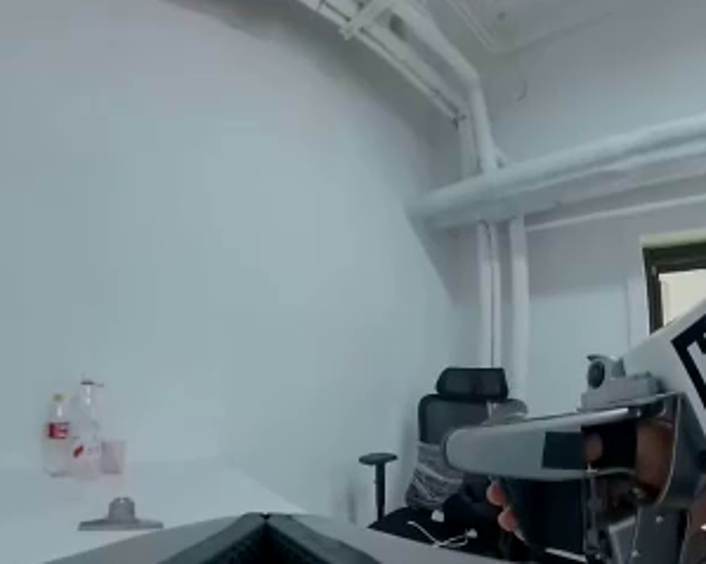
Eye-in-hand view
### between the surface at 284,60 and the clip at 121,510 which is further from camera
the surface at 284,60

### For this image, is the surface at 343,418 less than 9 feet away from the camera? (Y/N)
Y

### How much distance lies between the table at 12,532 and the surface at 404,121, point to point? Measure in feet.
9.2 feet

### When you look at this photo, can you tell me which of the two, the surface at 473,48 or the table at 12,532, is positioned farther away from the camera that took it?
the surface at 473,48

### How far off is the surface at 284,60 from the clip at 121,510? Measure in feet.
6.7 feet

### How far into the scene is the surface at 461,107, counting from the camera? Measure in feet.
7.7 feet

